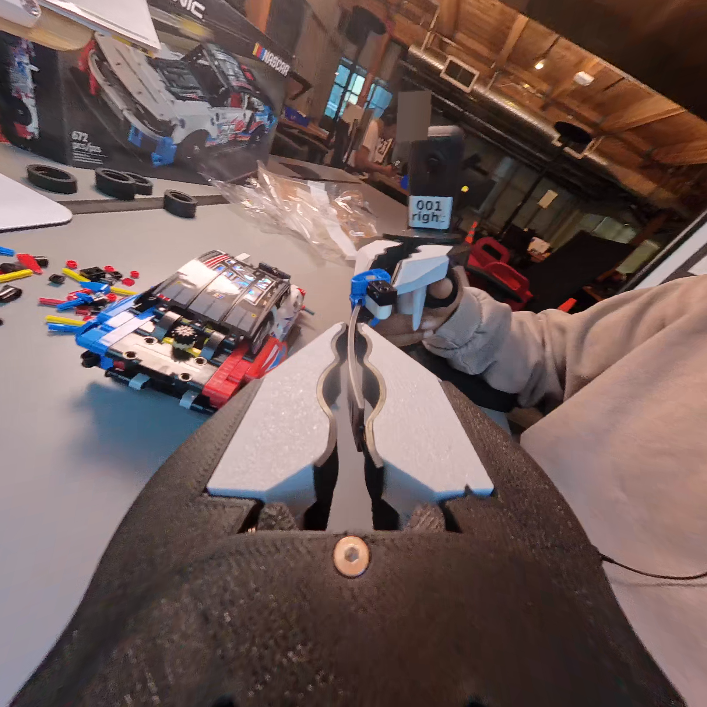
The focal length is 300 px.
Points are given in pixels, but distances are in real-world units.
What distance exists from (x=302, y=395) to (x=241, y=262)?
0.22 m

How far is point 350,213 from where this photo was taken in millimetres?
665

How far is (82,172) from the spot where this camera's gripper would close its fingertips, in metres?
0.52

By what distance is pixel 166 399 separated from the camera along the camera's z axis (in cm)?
21.3

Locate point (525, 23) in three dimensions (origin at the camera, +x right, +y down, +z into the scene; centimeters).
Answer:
(237.8, -455.4, 409.7)

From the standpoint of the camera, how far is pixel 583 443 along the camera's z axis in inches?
10.84

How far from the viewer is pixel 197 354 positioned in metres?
0.20

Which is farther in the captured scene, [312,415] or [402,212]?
[402,212]

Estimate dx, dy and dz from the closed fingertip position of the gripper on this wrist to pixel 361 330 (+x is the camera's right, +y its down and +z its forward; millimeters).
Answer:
(3, 5, -29)

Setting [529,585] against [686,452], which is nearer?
[529,585]

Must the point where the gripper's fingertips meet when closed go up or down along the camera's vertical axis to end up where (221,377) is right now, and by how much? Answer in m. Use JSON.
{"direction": "down", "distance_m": 0.030}

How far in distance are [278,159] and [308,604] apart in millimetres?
1194

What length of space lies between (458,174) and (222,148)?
20.78 inches

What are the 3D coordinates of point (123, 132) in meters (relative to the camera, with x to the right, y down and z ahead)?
(-0.337, -0.324, 0.433)

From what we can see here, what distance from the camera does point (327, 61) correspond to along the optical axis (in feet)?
15.71

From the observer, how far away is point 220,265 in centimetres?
24.7

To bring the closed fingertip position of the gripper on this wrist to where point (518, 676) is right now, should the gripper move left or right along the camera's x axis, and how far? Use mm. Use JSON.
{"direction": "right", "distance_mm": 21}

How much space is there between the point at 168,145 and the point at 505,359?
623 millimetres

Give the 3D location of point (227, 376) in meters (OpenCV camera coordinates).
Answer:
(-0.082, 0.015, 0.193)

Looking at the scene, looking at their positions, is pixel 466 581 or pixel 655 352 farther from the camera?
pixel 655 352

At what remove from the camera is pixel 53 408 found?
178 millimetres

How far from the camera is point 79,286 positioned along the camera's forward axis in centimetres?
25.8

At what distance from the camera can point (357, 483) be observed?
23.1 cm

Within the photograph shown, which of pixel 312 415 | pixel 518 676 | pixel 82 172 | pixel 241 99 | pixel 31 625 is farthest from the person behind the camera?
pixel 241 99

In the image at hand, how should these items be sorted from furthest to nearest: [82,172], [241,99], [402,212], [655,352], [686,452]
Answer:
[402,212] > [241,99] > [82,172] > [655,352] > [686,452]

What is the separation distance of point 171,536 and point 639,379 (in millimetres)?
369

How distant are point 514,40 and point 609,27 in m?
2.31
